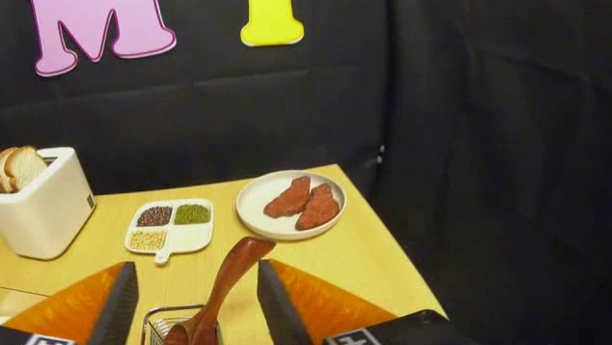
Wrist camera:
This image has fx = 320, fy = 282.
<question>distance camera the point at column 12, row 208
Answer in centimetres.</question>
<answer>Roughly 32.7 cm from the viewpoint.</answer>
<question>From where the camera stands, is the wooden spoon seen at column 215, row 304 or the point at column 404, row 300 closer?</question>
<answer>That would be the wooden spoon seen at column 215, row 304.</answer>
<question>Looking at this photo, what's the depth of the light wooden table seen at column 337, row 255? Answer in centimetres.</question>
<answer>The light wooden table seen at column 337, row 255 sits about 46.7 cm away.</answer>
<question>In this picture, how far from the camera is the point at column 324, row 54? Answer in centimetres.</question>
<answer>72.4 cm.</answer>
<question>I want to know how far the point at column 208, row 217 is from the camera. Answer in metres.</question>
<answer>0.539 m, roughly.</answer>
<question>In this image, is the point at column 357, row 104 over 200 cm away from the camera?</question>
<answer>No.</answer>
